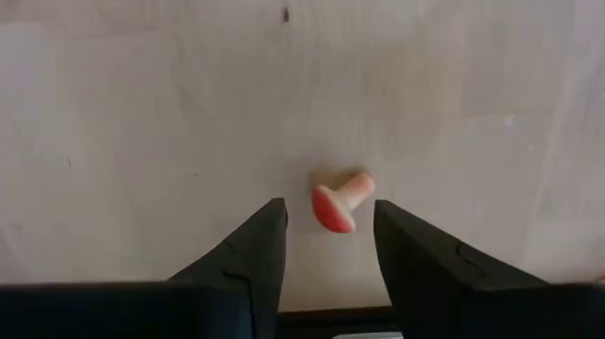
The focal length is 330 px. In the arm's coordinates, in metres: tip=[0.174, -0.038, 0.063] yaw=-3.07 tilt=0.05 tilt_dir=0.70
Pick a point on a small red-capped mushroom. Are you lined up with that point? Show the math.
Small red-capped mushroom: pixel (337, 206)
Going straight down, the gripper lands at: (325, 139)
Gap right in the picture ≈ 0.006 m
Gap up in the picture ≈ -0.029 m
Picture right, in the arm's axes = (cos(yaw), sin(yaw)) = (cos(-3.07), sin(-3.07)) = (-0.997, -0.072)
Picture up, in the arm's axes = (-sin(yaw), cos(yaw)) = (0.072, -0.997)
Move = gap right × picture right + gap up × picture up = 0.006 × (-0.997, -0.072) + (-0.029) × (0.072, -0.997) = (-0.008, 0.028) m
Goal = tip + move = (0.174, -0.038) + (-0.008, 0.028) = (0.166, -0.010) m
Length of the move = √((-0.008)² + 0.028²) = 0.029 m
Lined up (within 0.02 m)? 0.029 ≥ 0.02, so no
